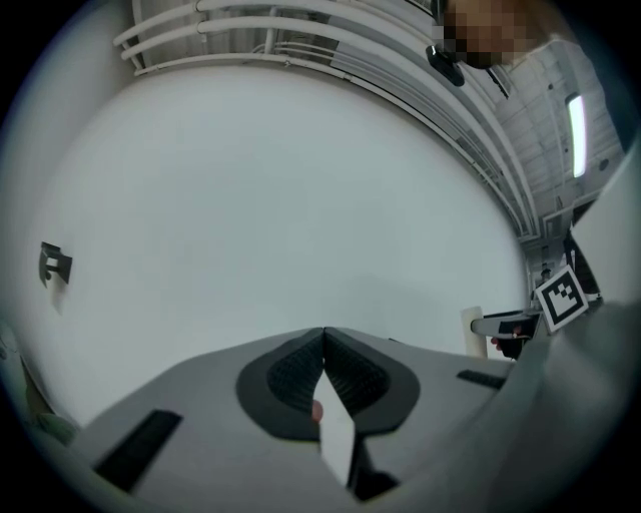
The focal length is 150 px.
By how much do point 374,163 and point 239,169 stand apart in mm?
473

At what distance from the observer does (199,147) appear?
337mm

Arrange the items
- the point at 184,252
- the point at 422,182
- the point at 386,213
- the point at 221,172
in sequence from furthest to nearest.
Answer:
the point at 422,182 → the point at 386,213 → the point at 221,172 → the point at 184,252

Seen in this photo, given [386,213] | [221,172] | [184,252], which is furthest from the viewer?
[386,213]

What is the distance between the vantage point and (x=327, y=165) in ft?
1.452

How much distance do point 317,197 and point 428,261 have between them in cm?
44.4

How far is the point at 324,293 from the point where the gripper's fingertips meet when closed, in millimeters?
246

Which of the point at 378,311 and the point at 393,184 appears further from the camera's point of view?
the point at 393,184

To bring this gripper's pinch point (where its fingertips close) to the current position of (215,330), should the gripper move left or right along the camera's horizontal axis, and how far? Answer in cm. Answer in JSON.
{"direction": "left", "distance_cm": 23.1}

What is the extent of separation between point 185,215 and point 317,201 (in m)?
0.347

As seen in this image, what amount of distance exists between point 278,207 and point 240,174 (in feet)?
0.493

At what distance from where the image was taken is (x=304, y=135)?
1.484 feet

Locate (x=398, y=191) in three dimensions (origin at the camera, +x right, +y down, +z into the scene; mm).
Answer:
(298, -244, 512)

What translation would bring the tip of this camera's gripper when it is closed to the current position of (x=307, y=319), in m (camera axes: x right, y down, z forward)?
(-0.035, 0.091, 0.220)

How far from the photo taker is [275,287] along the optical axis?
1.068 ft

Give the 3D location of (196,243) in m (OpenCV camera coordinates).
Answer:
(-0.284, -0.028, 0.293)

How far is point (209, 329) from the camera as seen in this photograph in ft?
0.869

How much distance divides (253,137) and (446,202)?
2.959 ft

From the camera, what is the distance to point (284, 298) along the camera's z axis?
0.326 meters

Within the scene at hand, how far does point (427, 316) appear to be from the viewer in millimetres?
431

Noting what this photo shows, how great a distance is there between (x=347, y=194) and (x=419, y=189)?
0.391 meters

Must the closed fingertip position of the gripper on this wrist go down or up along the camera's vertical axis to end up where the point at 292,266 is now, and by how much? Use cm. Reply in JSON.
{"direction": "up", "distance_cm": 3.0}

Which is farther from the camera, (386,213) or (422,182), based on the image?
(422,182)

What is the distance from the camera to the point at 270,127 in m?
0.423

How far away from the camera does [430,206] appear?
1.839 feet

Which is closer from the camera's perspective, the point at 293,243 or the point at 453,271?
the point at 293,243

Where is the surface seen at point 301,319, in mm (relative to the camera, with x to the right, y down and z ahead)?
(-40, 143, 326)
